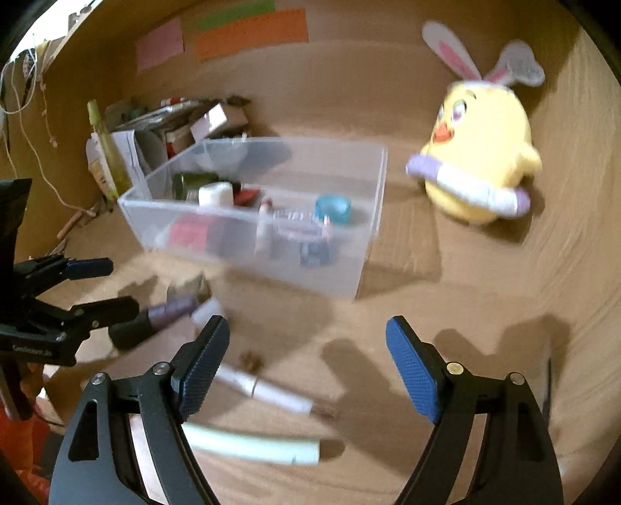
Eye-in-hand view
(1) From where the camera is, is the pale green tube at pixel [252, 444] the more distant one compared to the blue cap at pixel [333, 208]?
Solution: Nope
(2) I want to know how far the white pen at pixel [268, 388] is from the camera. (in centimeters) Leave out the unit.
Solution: 13.4
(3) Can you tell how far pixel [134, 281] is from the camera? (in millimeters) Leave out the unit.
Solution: 218
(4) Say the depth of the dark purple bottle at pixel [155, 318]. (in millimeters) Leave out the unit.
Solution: 163
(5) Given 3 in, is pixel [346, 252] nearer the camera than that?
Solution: Nope
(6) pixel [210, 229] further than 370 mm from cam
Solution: Nope
